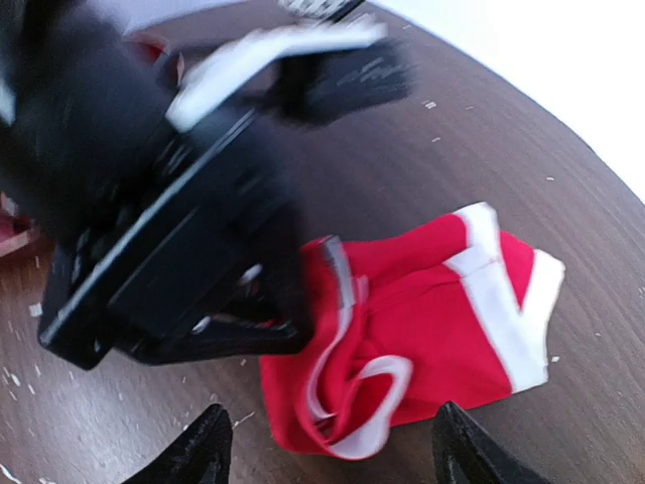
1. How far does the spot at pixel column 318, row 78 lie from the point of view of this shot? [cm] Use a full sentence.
Relative to the camera, the spot at pixel column 318, row 78 sits at a depth of 9.7 cm.
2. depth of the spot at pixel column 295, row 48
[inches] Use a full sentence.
Along the camera's viewing axis, the spot at pixel column 295, row 48 is 3.5 in out.
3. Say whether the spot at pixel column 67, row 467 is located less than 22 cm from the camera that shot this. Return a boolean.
true
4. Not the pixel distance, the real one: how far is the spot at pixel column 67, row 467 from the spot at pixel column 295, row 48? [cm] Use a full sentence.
A string stretched from the spot at pixel column 67, row 467 to the spot at pixel column 295, row 48 would measure 21.5 cm.
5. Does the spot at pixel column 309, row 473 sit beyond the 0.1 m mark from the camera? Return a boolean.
true
